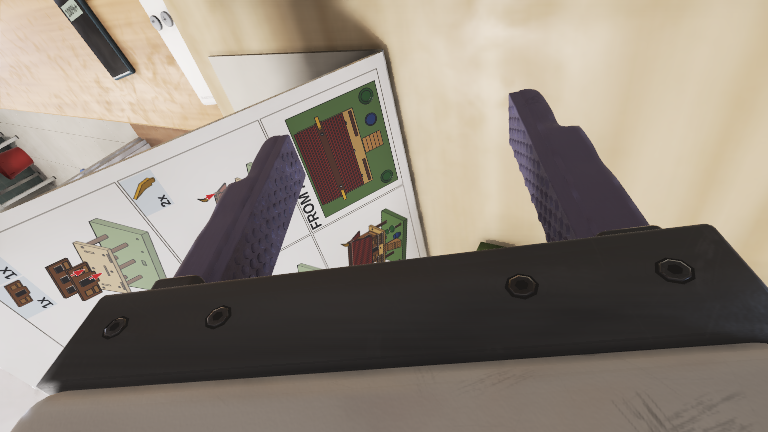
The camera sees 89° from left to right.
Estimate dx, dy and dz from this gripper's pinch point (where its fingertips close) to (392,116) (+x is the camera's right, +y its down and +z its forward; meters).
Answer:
(0.001, -0.045, 0.146)

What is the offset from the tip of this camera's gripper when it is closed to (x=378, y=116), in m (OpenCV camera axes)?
(-0.010, -0.043, 0.140)

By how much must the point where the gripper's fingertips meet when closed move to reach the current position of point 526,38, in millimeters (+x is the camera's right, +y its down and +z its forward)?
(75, -70, 72)

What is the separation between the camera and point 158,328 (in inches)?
2.71

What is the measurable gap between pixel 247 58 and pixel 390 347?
344 mm

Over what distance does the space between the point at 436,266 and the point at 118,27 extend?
0.670 m

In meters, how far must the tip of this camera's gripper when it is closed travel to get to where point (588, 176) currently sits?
0.074

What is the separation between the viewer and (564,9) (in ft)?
0.668

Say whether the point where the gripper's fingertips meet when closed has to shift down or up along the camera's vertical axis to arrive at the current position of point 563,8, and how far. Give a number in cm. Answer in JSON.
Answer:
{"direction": "up", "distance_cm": 7.8}

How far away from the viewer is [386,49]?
0.270 metres

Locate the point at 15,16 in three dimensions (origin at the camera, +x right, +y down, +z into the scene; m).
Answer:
(-0.632, -0.342, 0.675)

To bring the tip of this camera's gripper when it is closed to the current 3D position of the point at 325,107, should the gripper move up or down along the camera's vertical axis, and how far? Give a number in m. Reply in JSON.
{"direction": "up", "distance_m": 0.043}

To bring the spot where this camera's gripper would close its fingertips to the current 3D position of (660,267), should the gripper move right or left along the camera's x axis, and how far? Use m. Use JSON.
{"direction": "right", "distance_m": 0.034}

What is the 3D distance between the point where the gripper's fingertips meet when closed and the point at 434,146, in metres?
0.161

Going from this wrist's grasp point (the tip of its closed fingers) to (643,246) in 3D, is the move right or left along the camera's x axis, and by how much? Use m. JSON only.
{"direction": "right", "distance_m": 0.034}

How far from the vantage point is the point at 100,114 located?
2.515ft

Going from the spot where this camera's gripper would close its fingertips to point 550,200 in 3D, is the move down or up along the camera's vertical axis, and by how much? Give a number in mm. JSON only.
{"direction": "down", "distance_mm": 26}

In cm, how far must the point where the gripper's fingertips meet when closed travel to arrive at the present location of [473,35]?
12.5

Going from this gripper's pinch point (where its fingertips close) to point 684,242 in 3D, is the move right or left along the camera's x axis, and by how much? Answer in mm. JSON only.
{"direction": "right", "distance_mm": 39}

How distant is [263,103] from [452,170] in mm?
150
